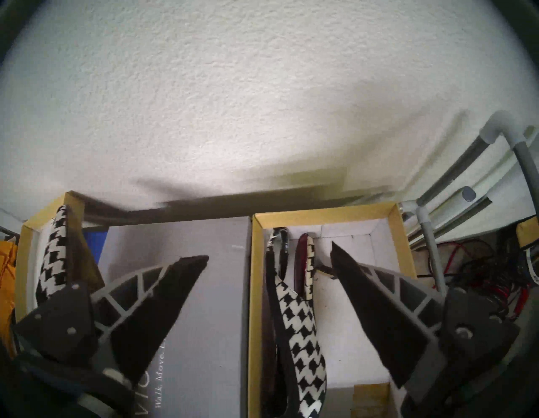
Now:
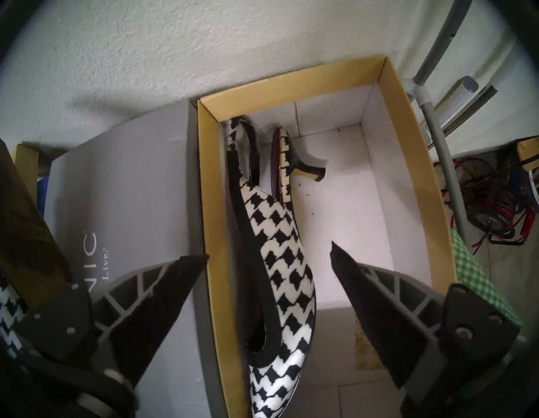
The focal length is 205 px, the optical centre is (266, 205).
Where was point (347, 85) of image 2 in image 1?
[363, 217]
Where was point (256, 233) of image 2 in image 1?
[286, 327]
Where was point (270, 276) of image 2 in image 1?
[294, 362]
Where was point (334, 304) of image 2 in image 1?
[336, 385]
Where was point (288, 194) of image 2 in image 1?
[310, 293]
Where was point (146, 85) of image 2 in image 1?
[205, 183]
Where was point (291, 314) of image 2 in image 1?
[308, 392]
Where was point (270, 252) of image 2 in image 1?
[296, 343]
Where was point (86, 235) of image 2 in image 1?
hidden
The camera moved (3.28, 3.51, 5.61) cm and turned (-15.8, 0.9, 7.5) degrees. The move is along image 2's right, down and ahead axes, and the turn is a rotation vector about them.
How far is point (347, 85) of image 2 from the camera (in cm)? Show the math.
Match in image 1: (363, 217)
Lens distortion: too large to triangulate
Depth ≈ 14.6 cm
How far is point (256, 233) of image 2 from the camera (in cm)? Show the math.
Match in image 1: (286, 327)
Lens distortion: too large to triangulate
Depth ≈ 14.2 cm
